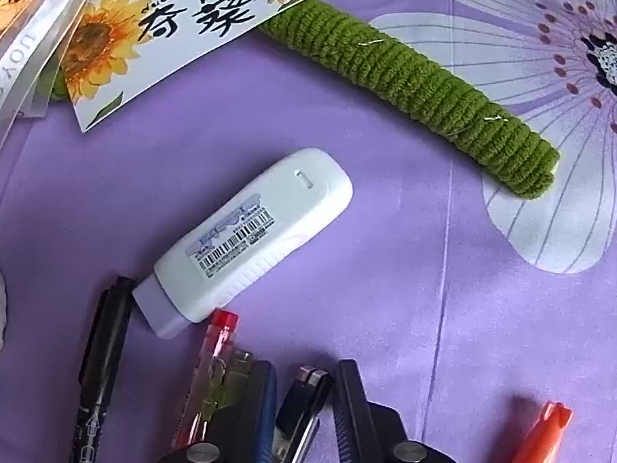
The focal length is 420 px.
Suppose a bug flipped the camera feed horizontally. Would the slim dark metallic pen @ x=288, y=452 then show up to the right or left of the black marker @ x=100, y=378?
Left
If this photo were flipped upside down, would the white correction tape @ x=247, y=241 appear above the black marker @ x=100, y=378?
No
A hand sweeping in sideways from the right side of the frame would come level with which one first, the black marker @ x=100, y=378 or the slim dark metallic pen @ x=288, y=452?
The slim dark metallic pen
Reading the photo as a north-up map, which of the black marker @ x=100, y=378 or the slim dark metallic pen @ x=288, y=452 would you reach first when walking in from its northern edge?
The black marker
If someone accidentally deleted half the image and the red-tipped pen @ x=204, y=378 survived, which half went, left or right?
Right
